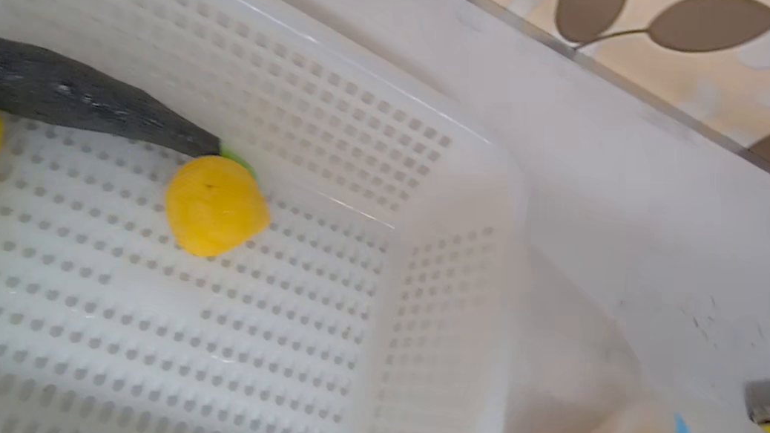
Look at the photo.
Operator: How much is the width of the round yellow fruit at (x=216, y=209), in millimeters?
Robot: about 50 mm
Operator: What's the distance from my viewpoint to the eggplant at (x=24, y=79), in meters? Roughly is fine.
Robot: about 0.26 m
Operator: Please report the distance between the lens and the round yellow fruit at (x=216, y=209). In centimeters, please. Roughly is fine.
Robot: about 27 cm
